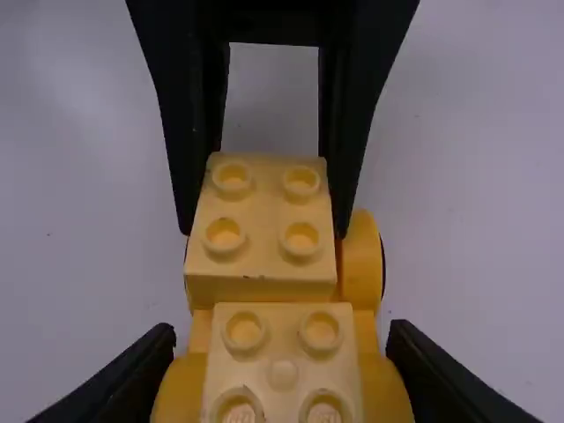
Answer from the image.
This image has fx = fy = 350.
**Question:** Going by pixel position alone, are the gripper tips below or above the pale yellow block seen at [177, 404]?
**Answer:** Above.

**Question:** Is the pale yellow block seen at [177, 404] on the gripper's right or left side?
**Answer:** Left.

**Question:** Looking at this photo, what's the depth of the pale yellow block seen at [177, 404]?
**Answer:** Roughly 0.069 meters.

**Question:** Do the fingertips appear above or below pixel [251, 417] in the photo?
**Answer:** Above.

